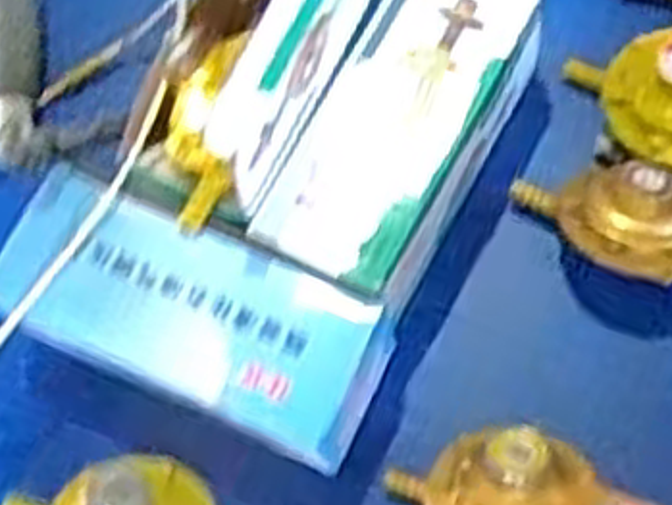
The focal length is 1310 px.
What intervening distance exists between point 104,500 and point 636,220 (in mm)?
290

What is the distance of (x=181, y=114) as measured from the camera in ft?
2.117

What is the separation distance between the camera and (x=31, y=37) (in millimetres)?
765

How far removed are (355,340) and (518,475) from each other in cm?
10.3

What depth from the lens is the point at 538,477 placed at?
0.600m

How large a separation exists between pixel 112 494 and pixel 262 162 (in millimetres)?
172

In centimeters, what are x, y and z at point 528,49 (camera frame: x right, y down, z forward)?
(9.9, -10.4, 66.3)

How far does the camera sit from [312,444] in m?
0.641

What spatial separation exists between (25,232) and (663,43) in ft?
1.132

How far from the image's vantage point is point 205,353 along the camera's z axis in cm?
63.5

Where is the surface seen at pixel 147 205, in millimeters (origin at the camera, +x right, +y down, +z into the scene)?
(-91, -23, 650)

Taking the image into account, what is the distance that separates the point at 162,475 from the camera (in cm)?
64.8

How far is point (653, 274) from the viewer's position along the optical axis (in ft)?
2.104

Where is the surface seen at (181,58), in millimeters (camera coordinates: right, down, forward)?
(-75, -95, 646)

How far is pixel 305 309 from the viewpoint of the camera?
0.640 m

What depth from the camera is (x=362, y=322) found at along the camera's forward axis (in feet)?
2.103
